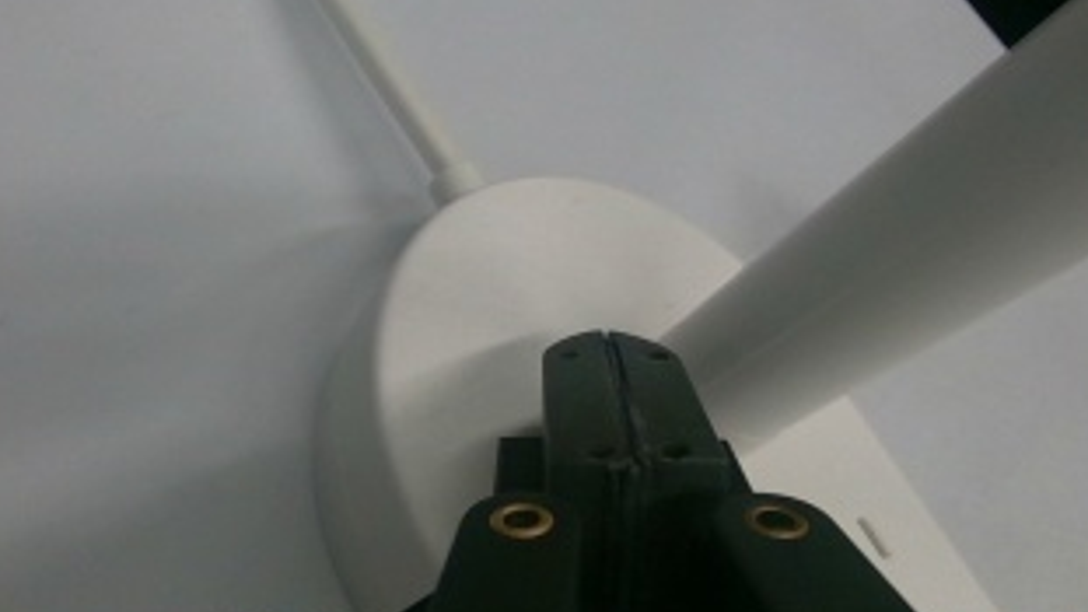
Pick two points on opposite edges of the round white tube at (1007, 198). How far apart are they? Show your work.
Physical span: about 2.0 cm
Endpoints: (948, 105), (1053, 271)
Span in the image = sqrt((1053 - 948)^2 + (271 - 105)^2) = 196 px
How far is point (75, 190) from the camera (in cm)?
12.5
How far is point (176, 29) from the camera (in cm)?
15.2
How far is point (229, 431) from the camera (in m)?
0.118
